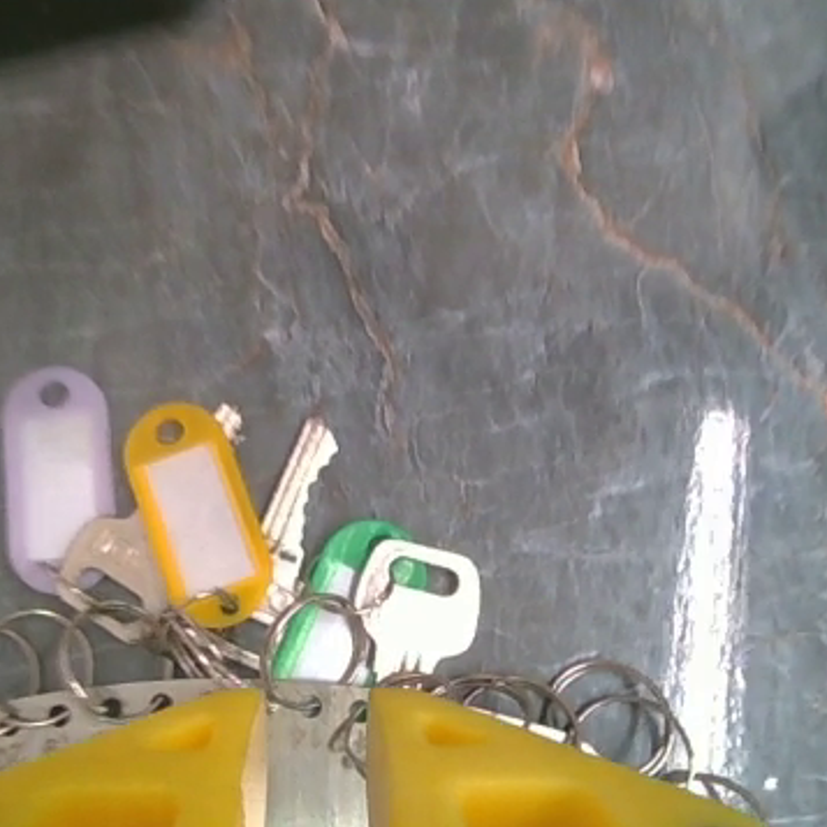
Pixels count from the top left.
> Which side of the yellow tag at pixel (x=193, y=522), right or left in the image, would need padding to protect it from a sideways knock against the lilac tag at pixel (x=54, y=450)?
left
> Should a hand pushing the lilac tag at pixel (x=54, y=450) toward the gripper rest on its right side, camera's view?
no
